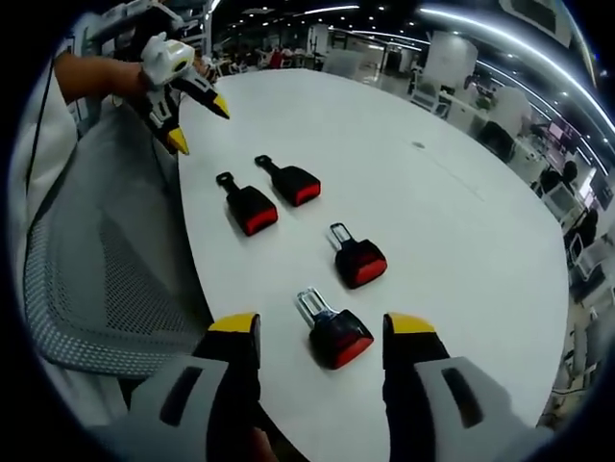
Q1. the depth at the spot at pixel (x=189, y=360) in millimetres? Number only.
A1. 56

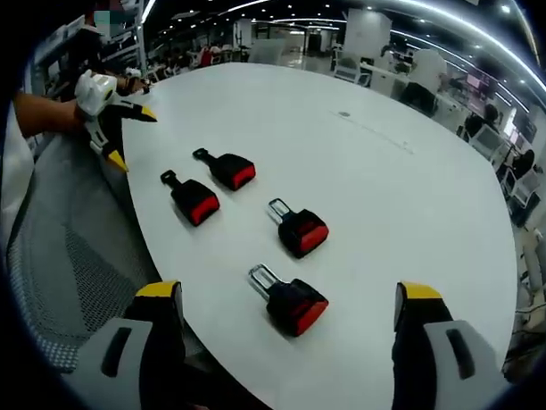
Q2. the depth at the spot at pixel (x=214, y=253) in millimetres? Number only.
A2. 226

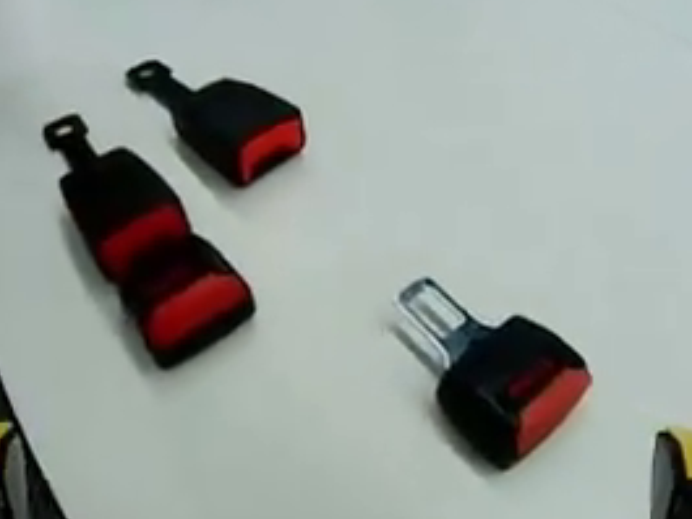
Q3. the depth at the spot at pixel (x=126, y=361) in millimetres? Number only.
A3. 241

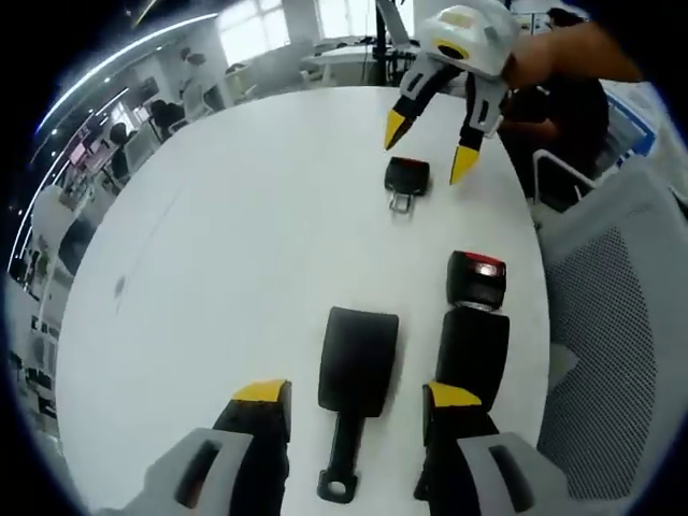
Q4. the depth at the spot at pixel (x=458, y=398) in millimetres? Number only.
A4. 85

